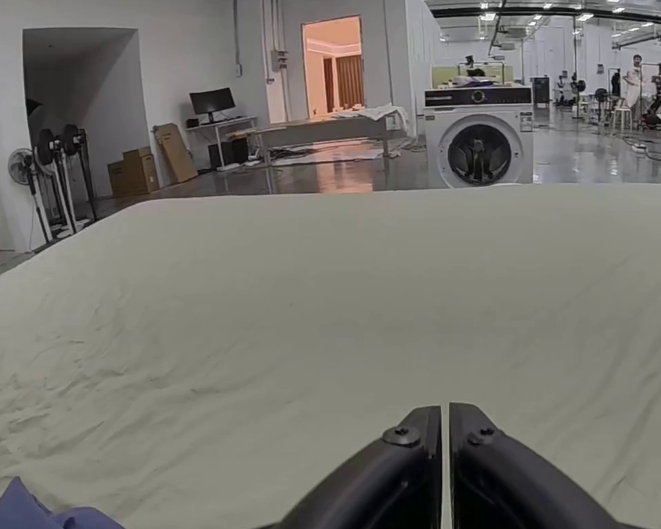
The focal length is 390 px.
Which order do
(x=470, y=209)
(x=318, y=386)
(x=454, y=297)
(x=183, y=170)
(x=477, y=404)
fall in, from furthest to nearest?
(x=183, y=170) > (x=470, y=209) > (x=454, y=297) > (x=318, y=386) > (x=477, y=404)

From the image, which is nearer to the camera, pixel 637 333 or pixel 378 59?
pixel 637 333

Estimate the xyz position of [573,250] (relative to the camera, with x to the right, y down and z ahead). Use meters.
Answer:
(0.366, -0.018, 0.511)

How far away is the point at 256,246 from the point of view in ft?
2.49

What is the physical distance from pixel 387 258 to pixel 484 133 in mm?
1643

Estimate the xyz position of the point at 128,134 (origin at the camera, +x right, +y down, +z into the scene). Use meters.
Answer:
(-3.095, -1.779, 5.227)

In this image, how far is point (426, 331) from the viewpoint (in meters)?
0.41

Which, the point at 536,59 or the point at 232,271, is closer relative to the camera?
the point at 232,271

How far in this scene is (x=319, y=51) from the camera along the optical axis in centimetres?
684.8

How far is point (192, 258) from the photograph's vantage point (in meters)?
0.76

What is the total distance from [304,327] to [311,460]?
7.78 inches

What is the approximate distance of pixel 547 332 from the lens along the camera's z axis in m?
0.36

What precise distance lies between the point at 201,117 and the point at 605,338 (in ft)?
21.12

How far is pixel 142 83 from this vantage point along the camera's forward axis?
191.29 inches

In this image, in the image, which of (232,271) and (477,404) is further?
(232,271)

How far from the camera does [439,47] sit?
697.9 cm

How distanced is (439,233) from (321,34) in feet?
23.73

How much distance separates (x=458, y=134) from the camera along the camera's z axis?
6.153 feet

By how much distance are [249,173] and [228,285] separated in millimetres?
5208

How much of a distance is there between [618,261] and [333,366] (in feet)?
1.39

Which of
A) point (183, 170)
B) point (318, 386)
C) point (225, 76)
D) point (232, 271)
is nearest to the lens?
point (318, 386)

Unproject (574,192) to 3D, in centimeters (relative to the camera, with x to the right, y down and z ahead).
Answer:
(56.2, -16.8, 77.3)

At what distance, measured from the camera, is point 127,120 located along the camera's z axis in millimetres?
5146
